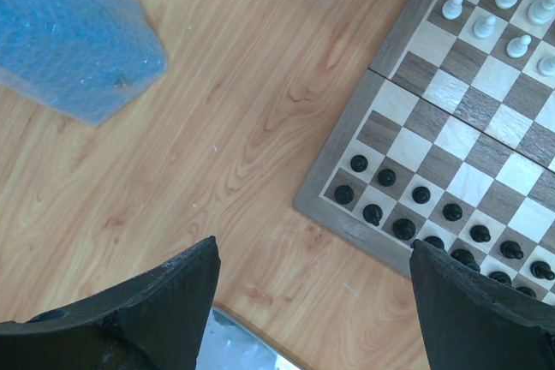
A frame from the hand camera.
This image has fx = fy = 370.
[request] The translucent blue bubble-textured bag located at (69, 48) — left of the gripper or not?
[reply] yes
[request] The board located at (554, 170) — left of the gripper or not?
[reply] no
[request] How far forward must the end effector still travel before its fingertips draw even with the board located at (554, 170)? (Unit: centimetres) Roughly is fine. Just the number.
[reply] 14
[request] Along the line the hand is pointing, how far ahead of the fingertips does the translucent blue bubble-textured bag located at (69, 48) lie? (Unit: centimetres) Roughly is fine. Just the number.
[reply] 19
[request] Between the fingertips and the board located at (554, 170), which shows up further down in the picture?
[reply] the fingertips
